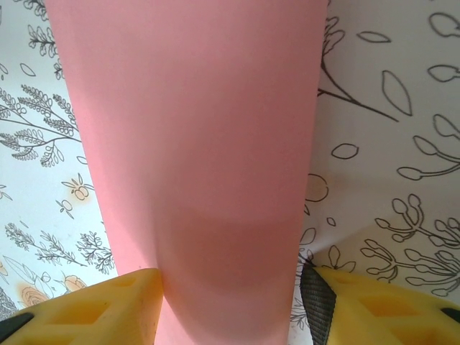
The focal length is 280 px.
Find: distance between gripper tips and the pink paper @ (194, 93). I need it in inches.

Approximately 2.5 inches.

